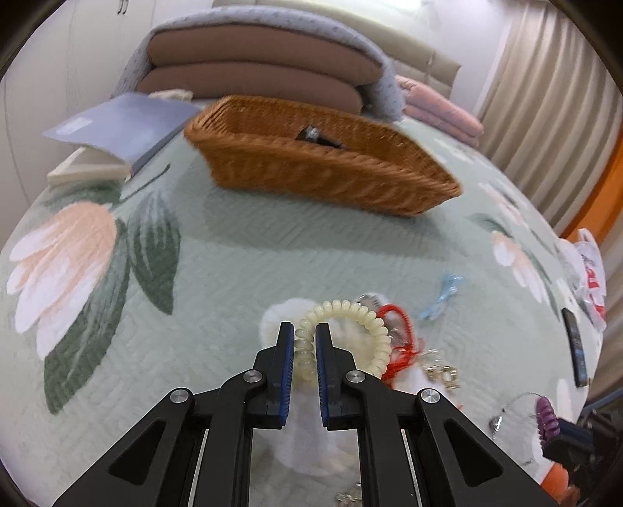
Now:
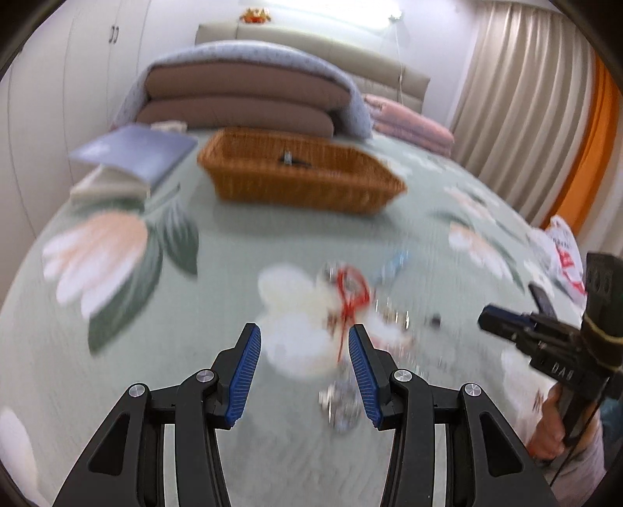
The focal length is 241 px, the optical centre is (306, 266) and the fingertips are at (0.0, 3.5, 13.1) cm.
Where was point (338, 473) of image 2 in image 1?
out of view
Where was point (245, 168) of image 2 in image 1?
[252, 145]
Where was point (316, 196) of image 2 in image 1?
[347, 188]
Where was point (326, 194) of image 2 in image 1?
[361, 187]
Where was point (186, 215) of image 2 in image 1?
[168, 208]
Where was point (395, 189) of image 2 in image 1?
[447, 185]
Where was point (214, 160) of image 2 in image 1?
[209, 131]
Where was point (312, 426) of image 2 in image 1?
out of view
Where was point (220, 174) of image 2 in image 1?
[216, 152]
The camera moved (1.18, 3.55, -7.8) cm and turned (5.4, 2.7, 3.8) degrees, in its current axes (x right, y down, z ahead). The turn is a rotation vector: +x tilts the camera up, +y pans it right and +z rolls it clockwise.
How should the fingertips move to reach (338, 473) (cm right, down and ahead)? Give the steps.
Match in image 1: out of view, so can't triangulate
Depth ≈ 11.1 cm
Right of the camera ≈ 2.0 cm
Down from the camera ≈ 13.2 cm
Offset = (right, down, depth) - fingertips = (2.0, 13.2, 11.1) - (0.0, 3.5, 13.1) = (2.0, 9.7, -2.0) cm
If I closed now, would that point be between the fingertips? no
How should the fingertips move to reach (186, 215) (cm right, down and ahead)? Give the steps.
Match in image 1: (168, 208)
Lens distortion: large, but it has little effect on this depth
With the camera's turn undone = (168, 208) rotated by (-5.4, -2.7, -3.8) degrees = (152, 240)
Shift in x = 152 - 186 = -34 px
Pixels from centre = 152 - 306 = -154 px
Depth = (focal length × move right - pixels from centre × move ahead) / shift = (241 × 1.18 - (-154) × (-7.8)) / (-34) = (284.38 - 1201.2) / (-34) = -916.82 / (-34) = 27.0 cm
Right of the camera ≈ -15.1 cm
Down from the camera ≈ -6.5 cm
Offset = (right, down, depth) - fingertips = (-15.1, -6.5, 27.0) - (0.0, 3.5, 13.1) = (-15.1, -10.0, 13.9) cm
If I closed now, would that point be between the fingertips? no
